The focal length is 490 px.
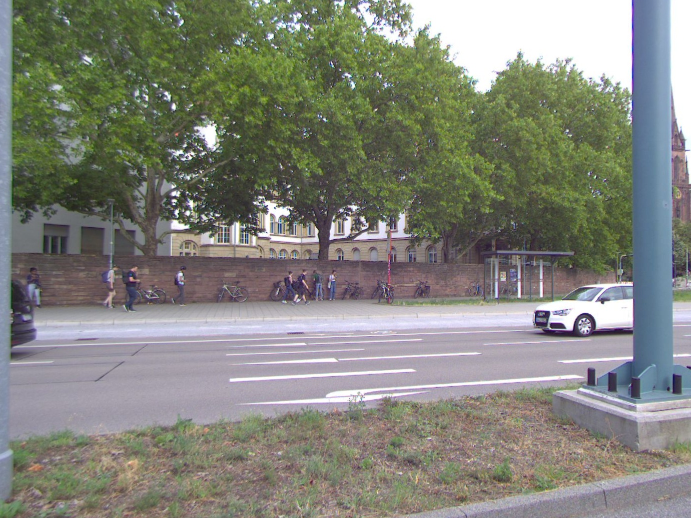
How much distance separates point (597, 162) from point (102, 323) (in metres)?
30.5

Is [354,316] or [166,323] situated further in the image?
[354,316]

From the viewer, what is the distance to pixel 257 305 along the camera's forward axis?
20944mm

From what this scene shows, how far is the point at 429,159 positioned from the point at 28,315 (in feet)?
63.7

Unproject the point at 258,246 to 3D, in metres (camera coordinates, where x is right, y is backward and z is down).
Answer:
(-10.75, -62.26, -1.57)

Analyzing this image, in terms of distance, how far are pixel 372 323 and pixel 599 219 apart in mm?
34504

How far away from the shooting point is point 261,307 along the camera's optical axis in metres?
20.1

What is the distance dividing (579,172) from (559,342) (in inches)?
1031

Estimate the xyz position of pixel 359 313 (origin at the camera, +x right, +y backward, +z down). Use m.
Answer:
(0.58, -19.07, 2.05)

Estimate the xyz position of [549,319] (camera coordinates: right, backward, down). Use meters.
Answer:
(5.94, -13.94, 1.70)

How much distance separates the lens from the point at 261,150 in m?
21.4

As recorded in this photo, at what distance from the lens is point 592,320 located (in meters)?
13.0

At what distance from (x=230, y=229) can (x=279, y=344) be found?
146 ft

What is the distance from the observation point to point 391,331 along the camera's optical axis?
14051mm

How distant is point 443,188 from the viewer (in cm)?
2760

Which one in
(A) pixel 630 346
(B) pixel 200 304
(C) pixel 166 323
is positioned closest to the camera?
(A) pixel 630 346

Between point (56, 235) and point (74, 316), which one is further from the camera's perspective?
point (56, 235)

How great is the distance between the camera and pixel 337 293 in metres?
28.5

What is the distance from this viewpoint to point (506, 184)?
28381mm

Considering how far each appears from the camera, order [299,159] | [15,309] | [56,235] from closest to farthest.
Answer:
[15,309] < [299,159] < [56,235]

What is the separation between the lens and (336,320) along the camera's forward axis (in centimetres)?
1747

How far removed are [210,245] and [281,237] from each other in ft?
54.1

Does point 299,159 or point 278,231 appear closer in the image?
point 299,159
